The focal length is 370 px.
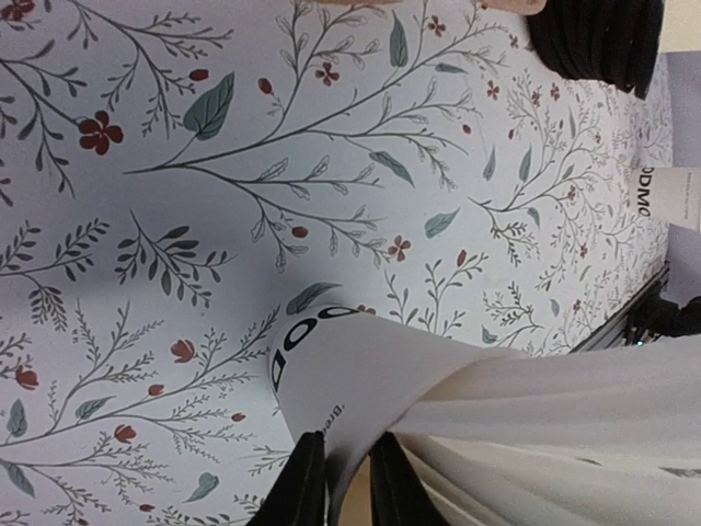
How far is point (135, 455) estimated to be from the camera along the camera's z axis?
0.155 meters

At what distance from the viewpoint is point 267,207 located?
16.9cm

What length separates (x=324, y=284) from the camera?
192 millimetres

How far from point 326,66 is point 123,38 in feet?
0.321

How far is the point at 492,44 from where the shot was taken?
0.221 metres

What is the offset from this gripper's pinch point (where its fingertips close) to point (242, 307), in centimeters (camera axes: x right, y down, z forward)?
(-5.0, -2.8, 7.9)

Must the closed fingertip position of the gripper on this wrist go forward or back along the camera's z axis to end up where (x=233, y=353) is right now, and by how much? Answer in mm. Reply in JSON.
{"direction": "forward", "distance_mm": 80}

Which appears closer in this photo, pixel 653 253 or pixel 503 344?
pixel 503 344

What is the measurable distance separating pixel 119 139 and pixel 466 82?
201 millimetres

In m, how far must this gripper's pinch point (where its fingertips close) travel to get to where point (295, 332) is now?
0.080

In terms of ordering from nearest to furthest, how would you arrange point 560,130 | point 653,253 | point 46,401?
point 46,401 < point 560,130 < point 653,253

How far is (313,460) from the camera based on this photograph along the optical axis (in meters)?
0.074

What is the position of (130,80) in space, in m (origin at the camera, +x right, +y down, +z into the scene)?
(-0.090, -0.074, 0.126)

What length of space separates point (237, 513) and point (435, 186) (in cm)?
24.0

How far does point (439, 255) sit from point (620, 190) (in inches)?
13.09

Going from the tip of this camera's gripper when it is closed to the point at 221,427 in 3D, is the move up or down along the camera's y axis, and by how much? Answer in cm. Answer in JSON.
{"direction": "down", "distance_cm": 3.9}

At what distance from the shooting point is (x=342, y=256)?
194 mm

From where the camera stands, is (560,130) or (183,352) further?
(560,130)

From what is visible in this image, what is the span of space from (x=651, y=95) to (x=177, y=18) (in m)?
0.655

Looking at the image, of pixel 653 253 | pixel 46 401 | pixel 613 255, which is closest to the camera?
pixel 46 401

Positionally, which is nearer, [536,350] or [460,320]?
[460,320]

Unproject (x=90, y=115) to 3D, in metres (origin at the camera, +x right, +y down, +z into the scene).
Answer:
(-0.105, -0.058, 0.121)

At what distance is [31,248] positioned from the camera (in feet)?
0.386

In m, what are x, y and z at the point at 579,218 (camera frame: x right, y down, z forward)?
(0.234, -0.039, 0.324)

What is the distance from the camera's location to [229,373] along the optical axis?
175 millimetres

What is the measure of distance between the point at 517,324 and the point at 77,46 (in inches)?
13.76

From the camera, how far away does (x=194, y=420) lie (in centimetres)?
16.9
